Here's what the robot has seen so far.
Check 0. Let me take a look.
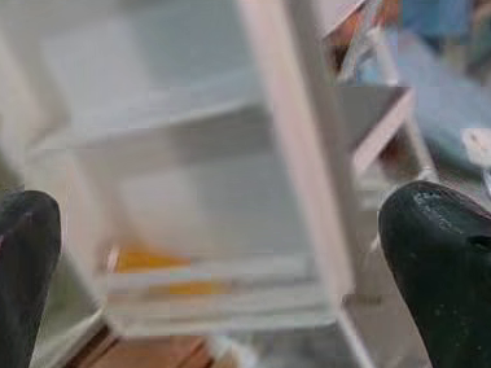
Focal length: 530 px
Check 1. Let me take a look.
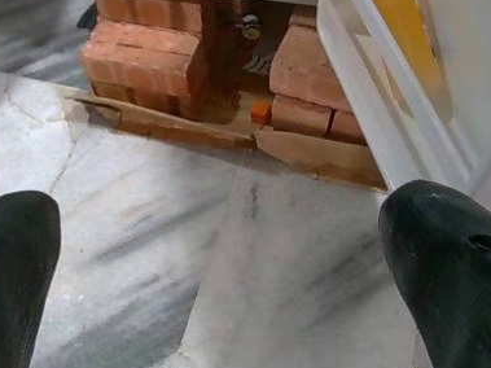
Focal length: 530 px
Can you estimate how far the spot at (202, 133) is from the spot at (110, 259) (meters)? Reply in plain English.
About 0.282 meters apart.
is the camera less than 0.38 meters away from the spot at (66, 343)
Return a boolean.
False
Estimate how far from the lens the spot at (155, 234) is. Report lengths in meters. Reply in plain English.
Around 0.886 meters.
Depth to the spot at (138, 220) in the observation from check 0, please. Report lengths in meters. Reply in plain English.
It's roughly 0.809 meters from the lens.
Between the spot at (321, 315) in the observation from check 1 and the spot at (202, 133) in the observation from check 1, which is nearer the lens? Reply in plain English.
The spot at (321, 315) in the observation from check 1 is closest.
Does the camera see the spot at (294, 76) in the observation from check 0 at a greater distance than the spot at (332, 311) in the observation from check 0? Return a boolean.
False
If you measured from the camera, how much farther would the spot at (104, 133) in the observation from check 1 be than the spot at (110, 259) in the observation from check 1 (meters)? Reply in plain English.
About 0.134 meters further away.
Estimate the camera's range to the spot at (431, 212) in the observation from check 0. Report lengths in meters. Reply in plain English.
About 0.089 meters from the camera.
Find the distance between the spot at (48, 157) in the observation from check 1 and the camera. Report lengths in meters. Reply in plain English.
Its depth is about 0.975 meters.
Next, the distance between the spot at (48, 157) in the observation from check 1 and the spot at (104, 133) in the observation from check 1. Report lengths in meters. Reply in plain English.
Estimated: 0.117 meters.
